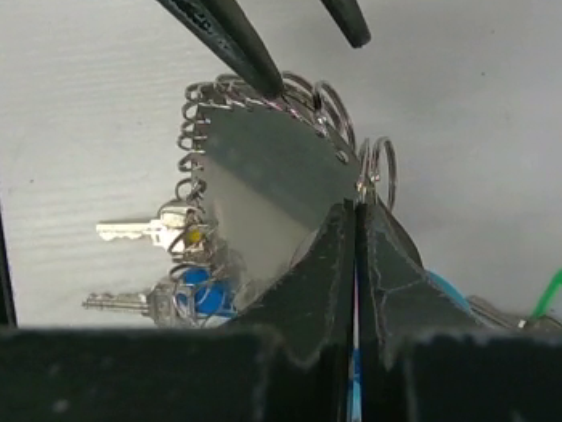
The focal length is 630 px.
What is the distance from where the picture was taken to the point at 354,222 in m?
0.13

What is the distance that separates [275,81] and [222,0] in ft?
0.07

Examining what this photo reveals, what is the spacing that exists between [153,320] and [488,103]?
181 millimetres

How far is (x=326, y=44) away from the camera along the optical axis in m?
0.27

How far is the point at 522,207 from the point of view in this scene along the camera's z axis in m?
0.27

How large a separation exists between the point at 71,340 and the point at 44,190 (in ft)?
0.91

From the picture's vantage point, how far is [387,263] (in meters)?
0.10

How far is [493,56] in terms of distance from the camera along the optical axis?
0.26m

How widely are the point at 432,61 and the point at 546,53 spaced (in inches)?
1.97

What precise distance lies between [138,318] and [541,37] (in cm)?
22.1

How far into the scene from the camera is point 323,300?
0.293 feet

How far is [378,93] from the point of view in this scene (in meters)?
0.27

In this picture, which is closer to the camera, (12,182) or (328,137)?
(328,137)

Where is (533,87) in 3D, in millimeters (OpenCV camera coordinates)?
(110, -53, 259)

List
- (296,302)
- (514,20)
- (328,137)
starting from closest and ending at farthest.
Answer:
(296,302), (328,137), (514,20)

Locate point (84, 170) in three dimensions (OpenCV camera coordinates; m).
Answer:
(-0.087, -0.019, 0.293)

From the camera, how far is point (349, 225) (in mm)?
127

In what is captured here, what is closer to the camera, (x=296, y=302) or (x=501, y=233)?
(x=296, y=302)

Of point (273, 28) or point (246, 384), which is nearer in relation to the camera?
point (246, 384)

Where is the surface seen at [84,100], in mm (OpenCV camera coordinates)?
(-86, -49, 286)

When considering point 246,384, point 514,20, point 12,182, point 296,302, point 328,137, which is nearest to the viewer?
point 246,384

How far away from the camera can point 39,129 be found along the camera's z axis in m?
0.29

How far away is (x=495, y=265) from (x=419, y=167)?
0.06 m
